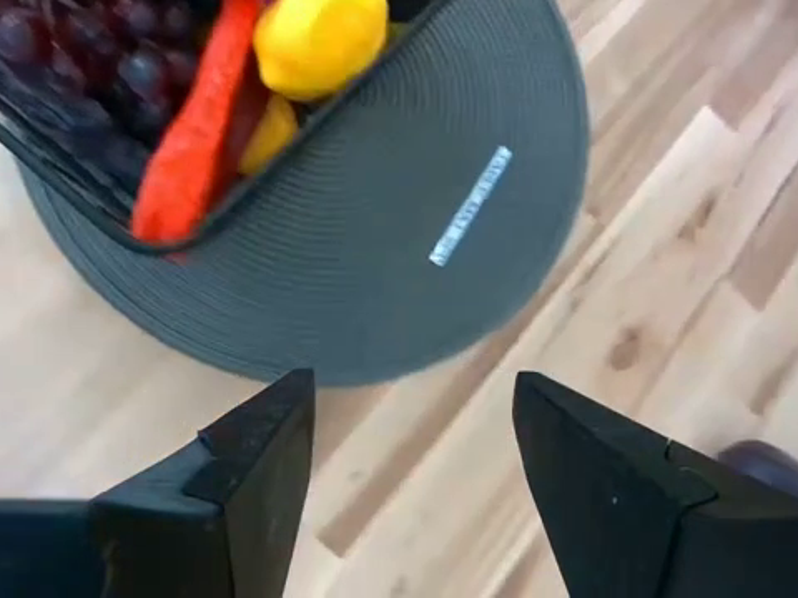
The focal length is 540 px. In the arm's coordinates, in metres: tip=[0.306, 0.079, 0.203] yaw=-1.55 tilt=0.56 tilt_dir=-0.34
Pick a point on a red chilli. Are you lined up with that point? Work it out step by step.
Red chilli: pixel (200, 123)
Spot straight below the gripper: (317, 399)
Offset right in the image ≈ -0.062 m
Offset up in the image ≈ 0.115 m
Image right, in the arm's axes = (cos(yaw), sin(yaw)) = (cos(-1.55), sin(-1.55)) = (0.021, -1.000)
Image up, in the arm's axes = (-sin(yaw), cos(yaw)) = (1.000, 0.021)
Move = offset right · image right + offset up · image up = -0.062 · (0.021, -1.000) + 0.115 · (1.000, 0.021) = (0.114, 0.064) m
Goal = tip + move = (0.306, 0.079) + (0.114, 0.064) = (0.420, 0.143) m
Distance to move = √(0.114² + 0.064²) = 0.131 m
Lined up (within 0.02 m)? 0.131 ≥ 0.02, so no
